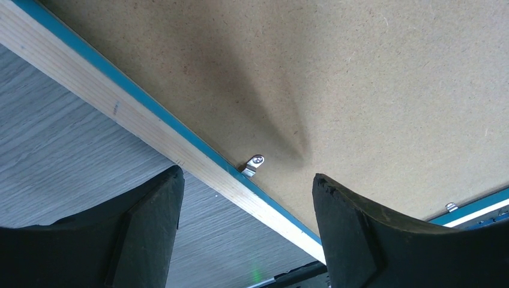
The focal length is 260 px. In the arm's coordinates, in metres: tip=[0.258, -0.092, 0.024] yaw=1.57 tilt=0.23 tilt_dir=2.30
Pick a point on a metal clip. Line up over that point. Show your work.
Metal clip: at (257, 160)
Where the gripper would land: (245, 162)
Gap right in the picture ≈ 0.007 m
Gap up in the picture ≈ 0.000 m
Picture right, in the arm's axes = (cos(yaw), sin(yaw)) = (cos(1.57), sin(1.57)) = (0.001, 1.000)
Picture up, in the arm's axes = (-sin(yaw), cos(yaw)) = (-1.000, 0.001)
Move = gap right × picture right + gap up × picture up = 0.007 × (0.001, 1.000) + 0.000 × (-1.000, 0.001) = (0.000, 0.007) m
Goal = tip + move = (0.258, -0.092) + (0.000, 0.007) = (0.258, -0.085) m
Length of the move = √(0.000² + 0.007²) = 0.007 m
Lined up to begin with (within 0.02 m)? 0.007 < 0.02, so yes
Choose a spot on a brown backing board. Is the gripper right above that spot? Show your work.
Brown backing board: at (354, 88)
Where the gripper would land: (245, 162)
Gap right in the picture ≈ 0.056 m
Gap up in the picture ≈ 0.046 m
Picture right, in the arm's axes = (cos(yaw), sin(yaw)) = (cos(1.57), sin(1.57)) = (0.001, 1.000)
Picture up, in the arm's axes = (-sin(yaw), cos(yaw)) = (-1.000, 0.001)
Move = gap right × picture right + gap up × picture up = 0.056 × (0.001, 1.000) + 0.046 × (-1.000, 0.001) = (-0.046, 0.056) m
Goal = tip + move = (0.258, -0.092) + (-0.046, 0.056) = (0.212, -0.036) m
Length of the move = √((-0.046)² + 0.056²) = 0.072 m
Lined up (within 0.02 m)? 0.072 ≥ 0.02, so no
